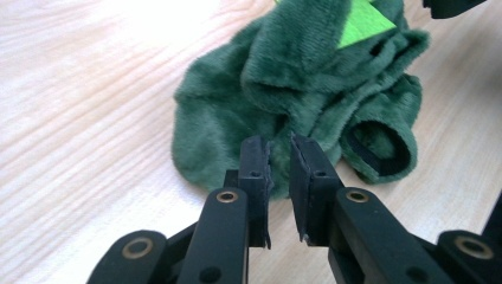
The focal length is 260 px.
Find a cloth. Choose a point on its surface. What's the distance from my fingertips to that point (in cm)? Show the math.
Where the fingertips would meet: at (273, 159), depth ≈ 11.4 cm
Cloth: at (308, 77), depth ≈ 12.6 cm
Ahead = object depth - fingertip depth = 12.6 - 11.4 = 1.2 cm
Right of the fingertips ≈ 1.8 cm
Down from the fingertips ≈ -3.9 cm
Straight-line distance = √(ahead² + right² + down²) = √(1.2² + 1.8² + (-3.9)²) = 4.5 cm
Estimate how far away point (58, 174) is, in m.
0.160
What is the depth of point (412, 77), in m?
0.180
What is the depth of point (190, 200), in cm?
16.2
